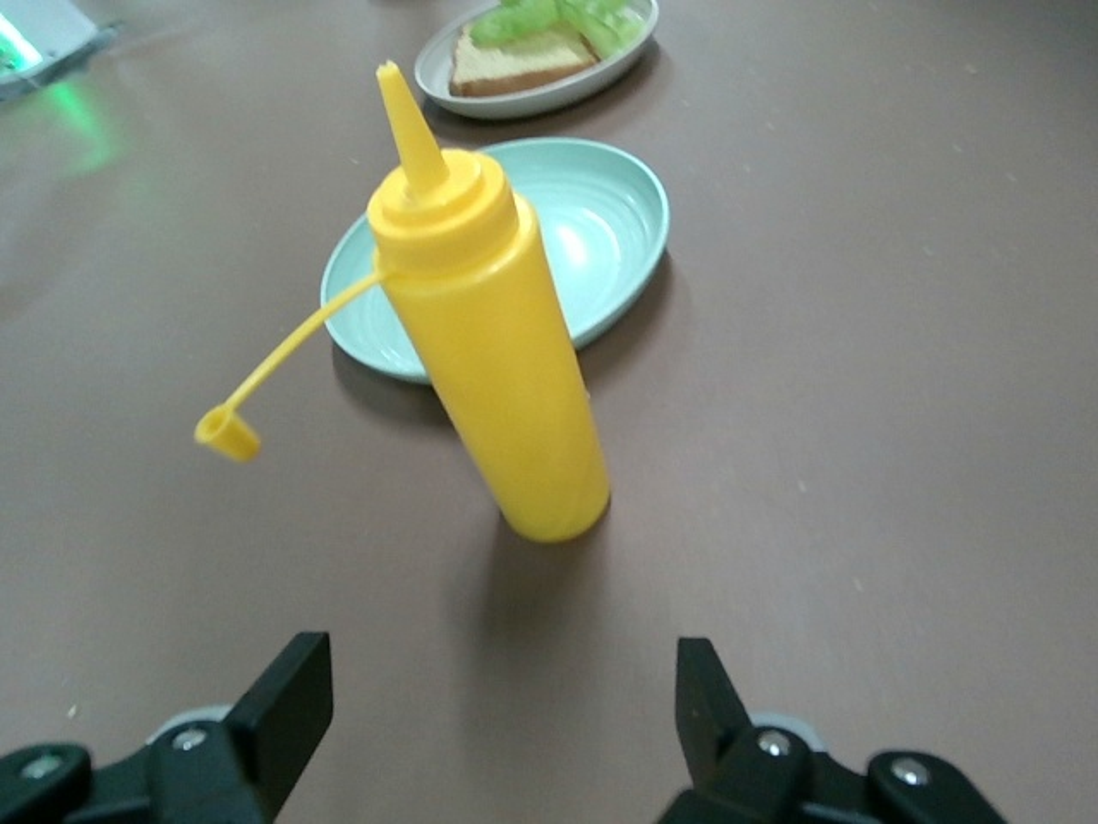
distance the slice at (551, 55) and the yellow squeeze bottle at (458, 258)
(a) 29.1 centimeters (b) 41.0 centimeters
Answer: b
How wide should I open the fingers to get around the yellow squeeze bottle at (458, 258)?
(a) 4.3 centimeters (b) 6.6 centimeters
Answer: a
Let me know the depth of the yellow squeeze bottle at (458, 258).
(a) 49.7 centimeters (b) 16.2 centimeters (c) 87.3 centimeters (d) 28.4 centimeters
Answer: b
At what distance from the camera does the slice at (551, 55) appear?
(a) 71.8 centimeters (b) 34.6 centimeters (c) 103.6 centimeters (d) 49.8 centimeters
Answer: d
